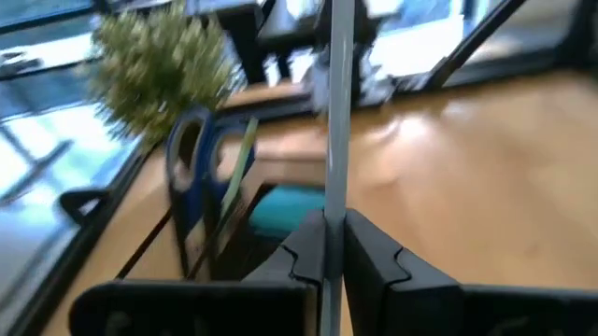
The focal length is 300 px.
For the point at (x=152, y=110) versus the point at (x=529, y=135), closer to the camera is the point at (x=152, y=110).
Depth-wise, of the point at (x=189, y=189) and the point at (x=364, y=94), the nearer is the point at (x=189, y=189).
The point at (x=461, y=322) lies at roughly 0.035m from the camera.
